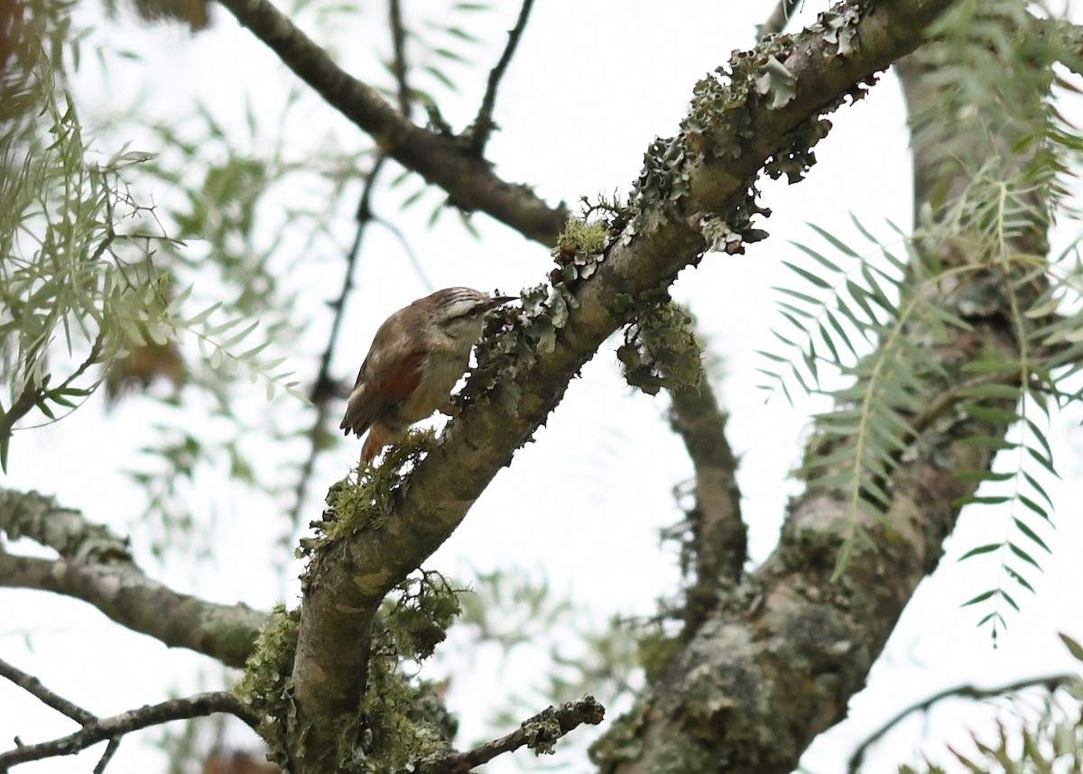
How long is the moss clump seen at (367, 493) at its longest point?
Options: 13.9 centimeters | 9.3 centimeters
9.3 centimeters
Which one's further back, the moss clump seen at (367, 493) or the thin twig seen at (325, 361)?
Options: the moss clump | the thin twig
the thin twig
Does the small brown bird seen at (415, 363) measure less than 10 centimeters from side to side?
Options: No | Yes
Yes
